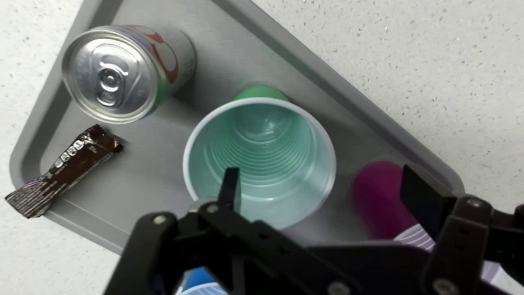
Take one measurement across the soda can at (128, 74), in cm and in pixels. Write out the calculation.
Physical span ≈ 5.6 cm
Opposite edges: (127, 25), (130, 122)
Span in pixels = √((130 − 127)² + (122 − 25)²) = 97 px
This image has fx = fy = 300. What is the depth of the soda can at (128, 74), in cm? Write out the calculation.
Distance from the camera = focal length × physical span ÷ span in pixels = 300 × 5.6 ÷ 97 = 17.3 cm
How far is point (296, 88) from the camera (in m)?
0.282
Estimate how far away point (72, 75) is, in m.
0.169
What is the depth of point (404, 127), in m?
0.299
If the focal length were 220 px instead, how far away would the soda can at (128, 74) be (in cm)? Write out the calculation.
Distance from the camera = focal length × physical span ÷ span in pixels = 220 × 5.6 ÷ 97 = 12.7 cm
